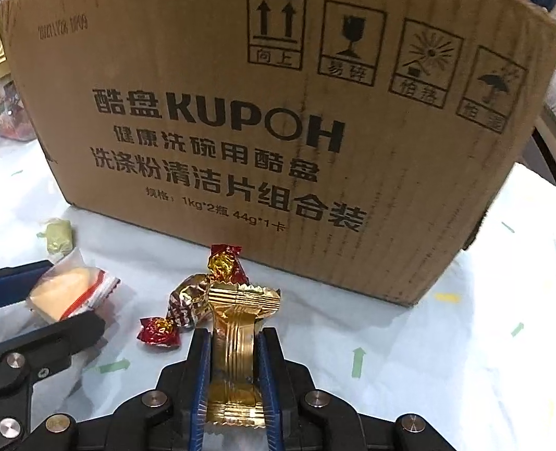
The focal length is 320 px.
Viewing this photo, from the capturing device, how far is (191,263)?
0.548ft

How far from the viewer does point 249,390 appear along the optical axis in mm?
105

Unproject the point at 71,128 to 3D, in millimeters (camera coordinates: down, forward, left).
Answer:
(-51, 131, 100)

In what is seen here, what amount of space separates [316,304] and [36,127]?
7.17 inches

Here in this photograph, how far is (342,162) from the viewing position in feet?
0.352

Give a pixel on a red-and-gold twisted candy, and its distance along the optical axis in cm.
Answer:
[189,304], 13.6 cm

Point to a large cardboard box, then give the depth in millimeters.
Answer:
(281, 127), 104 millimeters

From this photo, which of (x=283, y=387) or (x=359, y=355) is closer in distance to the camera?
(x=283, y=387)

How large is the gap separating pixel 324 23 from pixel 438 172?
0.058m

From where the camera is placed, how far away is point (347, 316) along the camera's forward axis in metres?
0.153

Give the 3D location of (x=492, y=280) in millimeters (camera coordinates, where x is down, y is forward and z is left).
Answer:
(32, 174, -142)

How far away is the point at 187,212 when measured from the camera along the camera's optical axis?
15.4 cm

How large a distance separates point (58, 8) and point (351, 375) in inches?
7.88

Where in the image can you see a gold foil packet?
[237, 351]

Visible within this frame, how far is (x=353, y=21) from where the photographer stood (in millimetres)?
72

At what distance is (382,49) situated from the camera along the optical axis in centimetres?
7.5

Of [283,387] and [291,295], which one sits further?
[291,295]

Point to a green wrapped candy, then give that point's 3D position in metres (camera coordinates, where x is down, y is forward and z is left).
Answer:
[57,234], at (0.004, 0.166, 0.136)

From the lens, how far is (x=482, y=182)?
93 millimetres

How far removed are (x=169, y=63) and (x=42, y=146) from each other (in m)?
0.115

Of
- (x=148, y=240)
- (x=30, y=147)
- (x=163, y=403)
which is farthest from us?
(x=30, y=147)
